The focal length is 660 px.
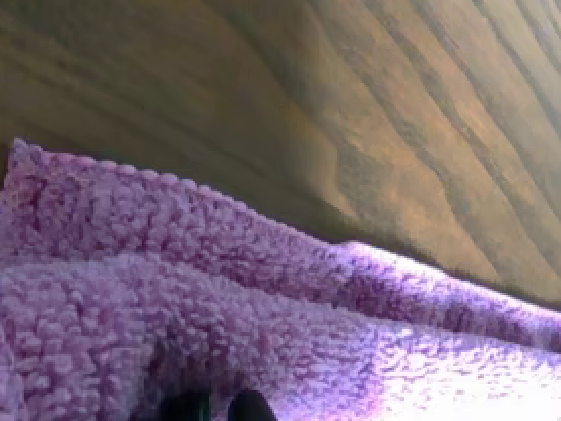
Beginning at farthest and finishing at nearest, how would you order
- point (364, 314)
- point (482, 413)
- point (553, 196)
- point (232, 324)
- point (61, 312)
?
1. point (553, 196)
2. point (482, 413)
3. point (364, 314)
4. point (232, 324)
5. point (61, 312)

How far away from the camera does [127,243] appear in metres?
0.10

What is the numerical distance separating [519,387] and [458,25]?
4.25 inches

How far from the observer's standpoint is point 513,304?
206 mm

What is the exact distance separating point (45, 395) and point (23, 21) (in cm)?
5.0

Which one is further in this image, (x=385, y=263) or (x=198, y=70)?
(x=385, y=263)

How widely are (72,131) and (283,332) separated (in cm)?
5.2

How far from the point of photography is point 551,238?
22.4 centimetres

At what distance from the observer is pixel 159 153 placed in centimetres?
10.8

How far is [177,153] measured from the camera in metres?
0.11

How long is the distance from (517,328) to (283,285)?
4.30 inches

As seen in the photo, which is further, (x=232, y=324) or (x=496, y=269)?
(x=496, y=269)

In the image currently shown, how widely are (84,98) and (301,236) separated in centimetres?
5.3

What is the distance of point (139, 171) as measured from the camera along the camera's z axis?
0.10m

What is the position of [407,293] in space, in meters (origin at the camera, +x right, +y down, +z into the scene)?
(0.030, 0.020, 0.163)

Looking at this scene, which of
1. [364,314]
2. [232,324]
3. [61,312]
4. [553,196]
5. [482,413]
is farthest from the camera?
[553,196]

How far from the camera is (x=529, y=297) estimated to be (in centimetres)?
22.0

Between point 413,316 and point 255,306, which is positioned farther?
point 413,316

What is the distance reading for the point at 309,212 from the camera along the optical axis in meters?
0.14

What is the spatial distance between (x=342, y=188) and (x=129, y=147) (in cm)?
5.5

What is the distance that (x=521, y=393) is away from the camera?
20.5 cm

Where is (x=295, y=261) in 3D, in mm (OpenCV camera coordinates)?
(3, 10, 131)

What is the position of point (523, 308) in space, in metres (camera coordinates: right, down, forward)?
(0.074, 0.030, 0.211)
